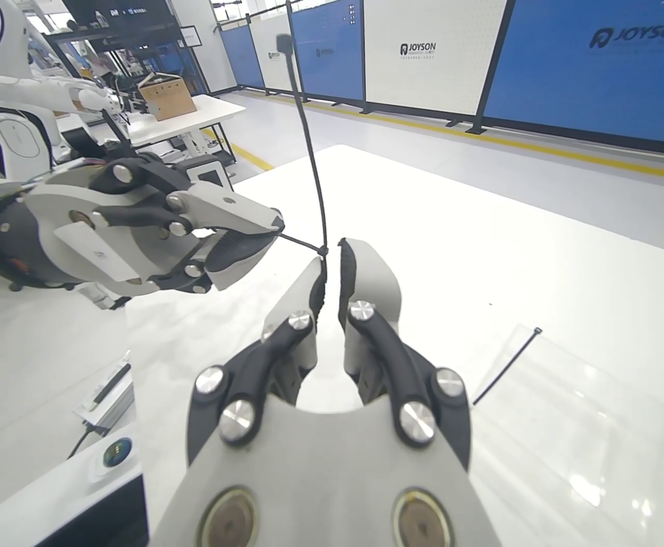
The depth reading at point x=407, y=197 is 0.44 m.
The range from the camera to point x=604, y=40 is 1.37 m.
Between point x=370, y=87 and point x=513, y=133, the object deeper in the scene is point x=370, y=87.
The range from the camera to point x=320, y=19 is 2.67 m.
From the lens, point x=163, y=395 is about 0.24 m away.
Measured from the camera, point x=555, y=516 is 0.15 m away.
